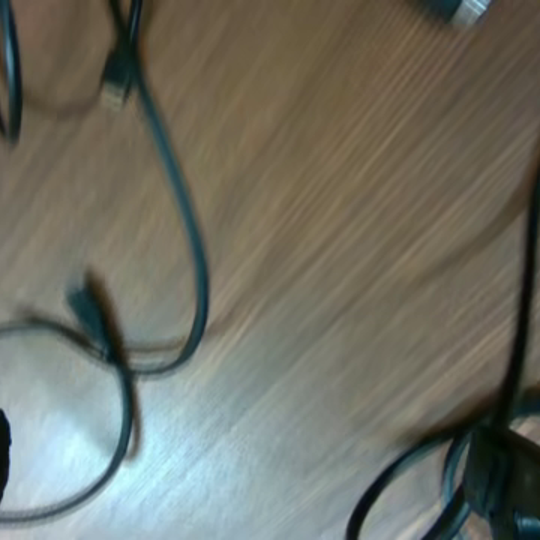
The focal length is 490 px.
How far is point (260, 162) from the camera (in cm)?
23.7
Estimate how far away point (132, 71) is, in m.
0.252
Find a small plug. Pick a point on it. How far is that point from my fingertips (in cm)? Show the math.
Where the fingertips would meet: at (243, 447), depth ≈ 9.5 cm
Small plug: at (117, 75), depth ≈ 25.3 cm
Forward = object depth - fingertip depth = 25.3 - 9.5 = 15.8 cm
Right of the fingertips ≈ -6.6 cm
Down from the fingertips ≈ -13.6 cm
Distance = sqrt(forward^2 + right^2 + down^2) = sqrt(15.8^2 + (-6.6)^2 + (-13.6)^2) = 21.9 cm
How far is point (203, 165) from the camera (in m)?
0.246
